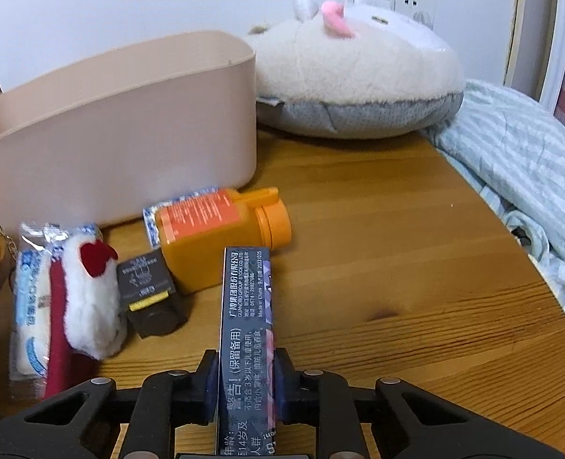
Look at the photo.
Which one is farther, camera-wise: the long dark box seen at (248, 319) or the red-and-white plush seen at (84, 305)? the red-and-white plush
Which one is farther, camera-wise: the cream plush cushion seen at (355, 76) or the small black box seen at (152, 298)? the cream plush cushion
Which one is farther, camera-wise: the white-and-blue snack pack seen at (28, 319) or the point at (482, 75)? the point at (482, 75)
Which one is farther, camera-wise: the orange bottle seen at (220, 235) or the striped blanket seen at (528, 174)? the striped blanket
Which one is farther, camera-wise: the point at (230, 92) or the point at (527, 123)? the point at (527, 123)
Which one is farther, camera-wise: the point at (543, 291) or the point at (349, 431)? the point at (543, 291)
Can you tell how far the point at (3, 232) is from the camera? 0.217 m
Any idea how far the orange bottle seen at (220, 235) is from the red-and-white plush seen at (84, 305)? 0.085 m
